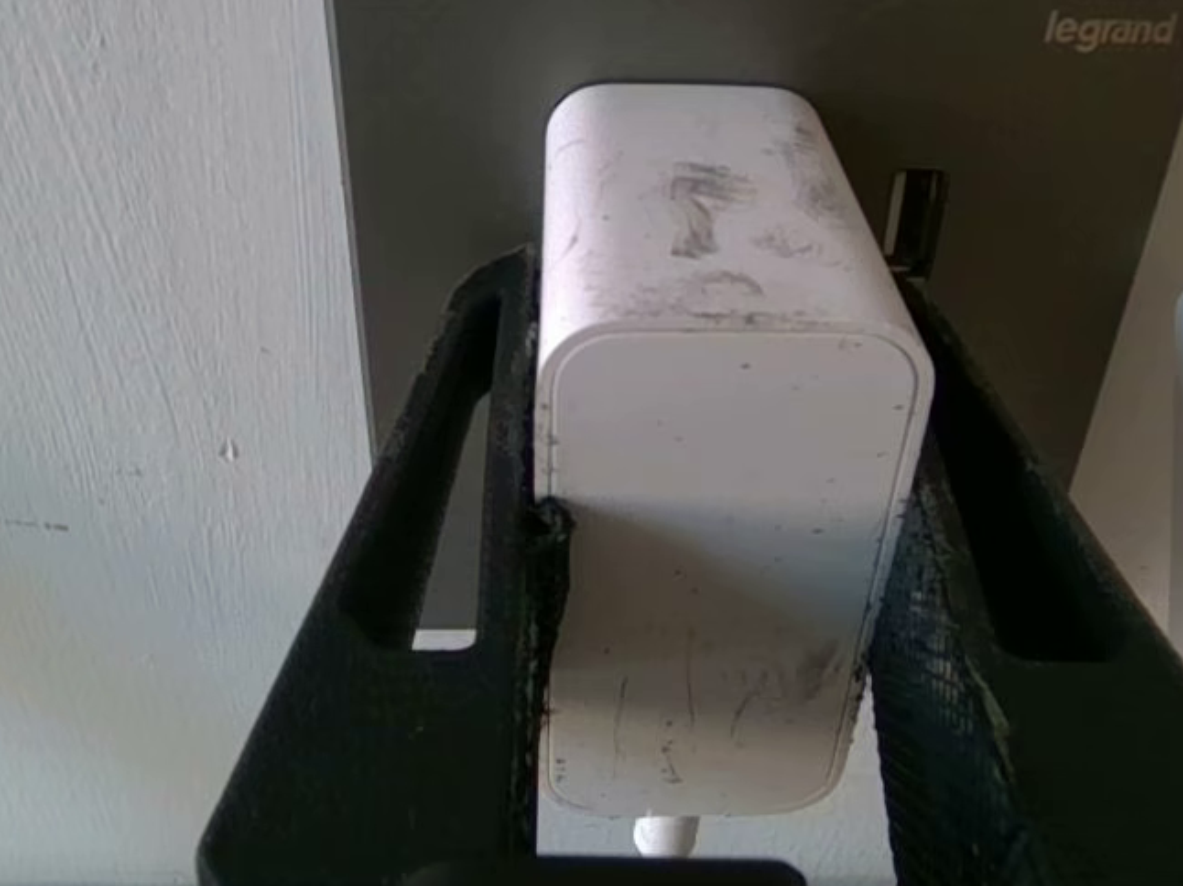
Query: Okay, and how long is the white adapter at x=735, y=370?
a) 0.07 metres b) 0.13 metres
Result: a) 0.07 metres
Query: Identify the one closer to the camera: the white adapter at x=735, y=370 or the dark grey wall socket at x=995, y=68.
a) the white adapter b) the dark grey wall socket
Result: a) the white adapter
Query: The white adapter at x=735, y=370 less wide than 0.01 metres?
a) Yes b) No
Result: b) No
